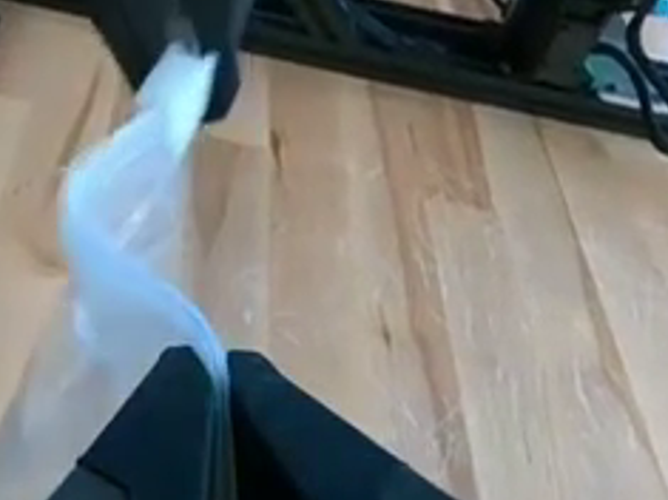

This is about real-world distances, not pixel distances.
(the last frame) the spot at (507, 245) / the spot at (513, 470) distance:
148 millimeters
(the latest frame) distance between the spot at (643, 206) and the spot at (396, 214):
167 millimeters
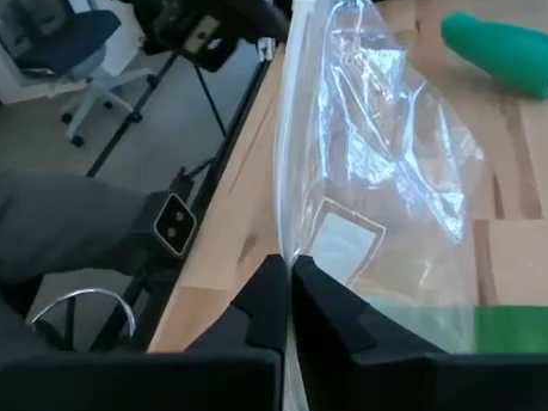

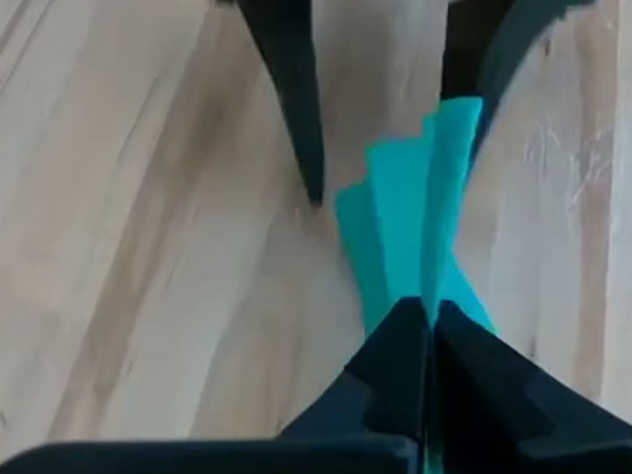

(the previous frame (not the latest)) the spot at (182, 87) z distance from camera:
2237 millimeters
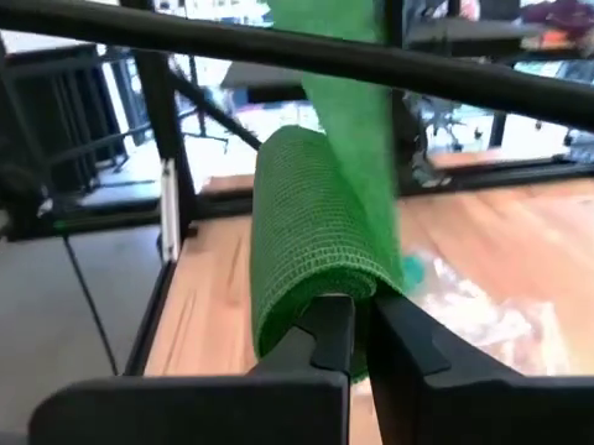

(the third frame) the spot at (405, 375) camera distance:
73 millimeters
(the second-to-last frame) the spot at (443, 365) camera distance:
85 millimeters
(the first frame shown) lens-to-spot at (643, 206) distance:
594 millimeters
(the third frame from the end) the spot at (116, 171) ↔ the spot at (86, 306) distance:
838 millimeters
